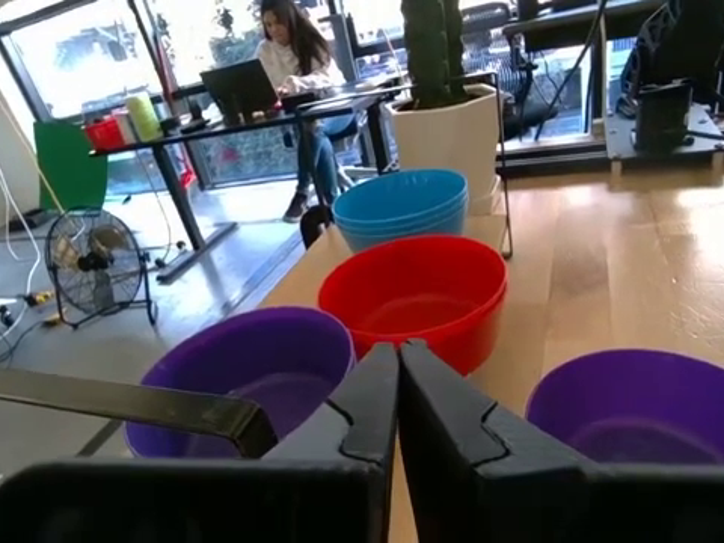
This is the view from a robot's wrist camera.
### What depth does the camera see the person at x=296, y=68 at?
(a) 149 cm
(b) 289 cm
b

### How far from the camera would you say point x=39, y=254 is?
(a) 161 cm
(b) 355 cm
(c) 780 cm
b

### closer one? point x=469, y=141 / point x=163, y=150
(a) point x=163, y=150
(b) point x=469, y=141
b

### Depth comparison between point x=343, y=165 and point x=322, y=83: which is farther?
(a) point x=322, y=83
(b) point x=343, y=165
b

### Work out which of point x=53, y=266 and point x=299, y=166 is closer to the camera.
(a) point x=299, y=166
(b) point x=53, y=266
b

